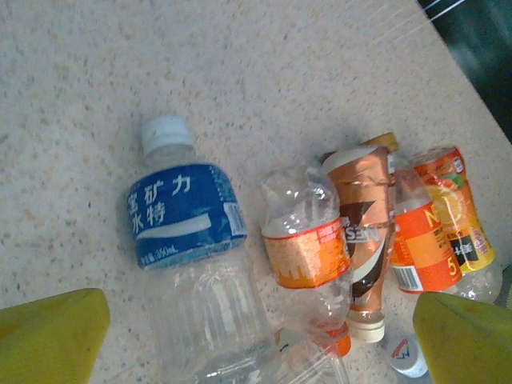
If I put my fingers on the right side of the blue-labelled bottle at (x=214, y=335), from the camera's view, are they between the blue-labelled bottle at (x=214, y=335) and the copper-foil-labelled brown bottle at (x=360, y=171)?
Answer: Yes.
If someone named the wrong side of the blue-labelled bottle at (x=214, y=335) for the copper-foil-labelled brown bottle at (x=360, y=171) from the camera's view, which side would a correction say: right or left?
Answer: Right.
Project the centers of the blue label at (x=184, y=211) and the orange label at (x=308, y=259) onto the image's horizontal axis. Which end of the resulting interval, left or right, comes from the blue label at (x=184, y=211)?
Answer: Left.
